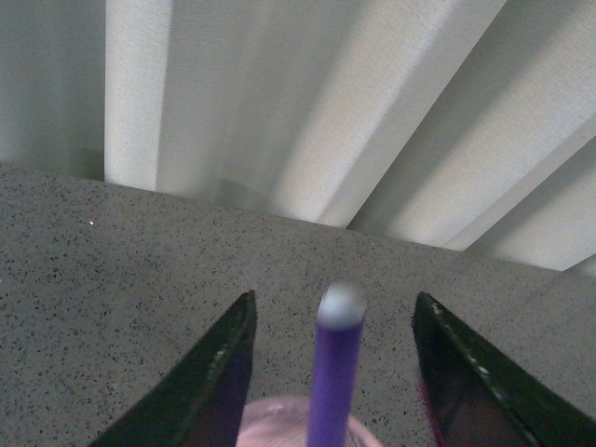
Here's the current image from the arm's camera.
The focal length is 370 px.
Work out how far the spot at x=389, y=68 is from the camera's viewpoint.
Options: 56.5 centimeters | 24.8 centimeters | 37.4 centimeters
24.8 centimeters
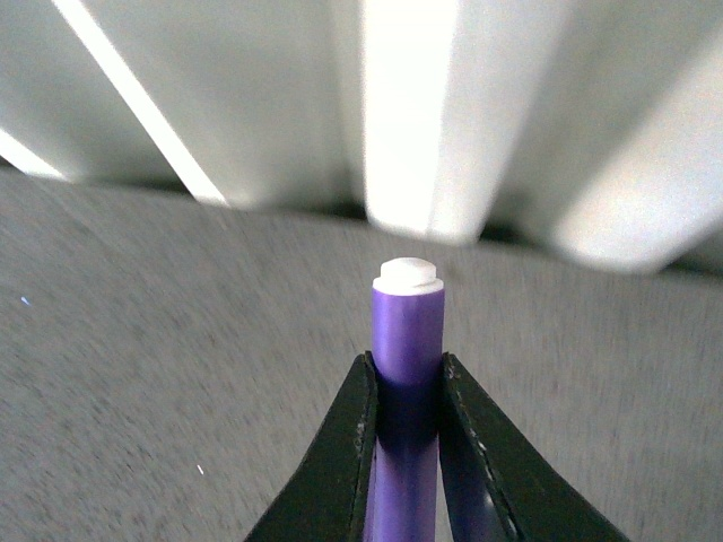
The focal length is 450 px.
Work out how far the spot at x=90, y=499 is from the camera's viewpoint.
Options: 41.4 centimeters | 25.6 centimeters | 67.0 centimeters
25.6 centimeters
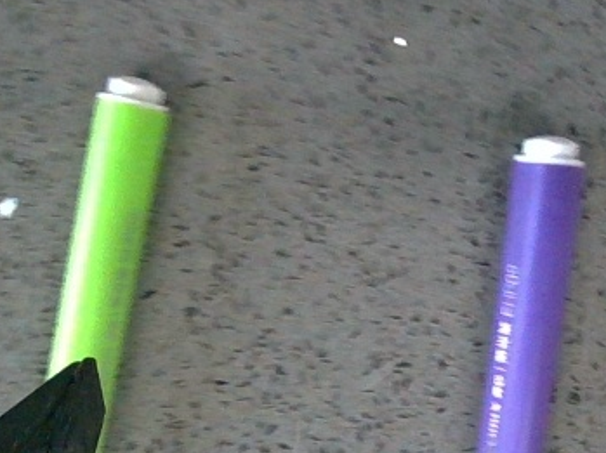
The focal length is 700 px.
Work out how far the spot at x=155, y=294 is from the camera's viewpoint.
Options: 11.8 centimeters | 16.6 centimeters
16.6 centimeters
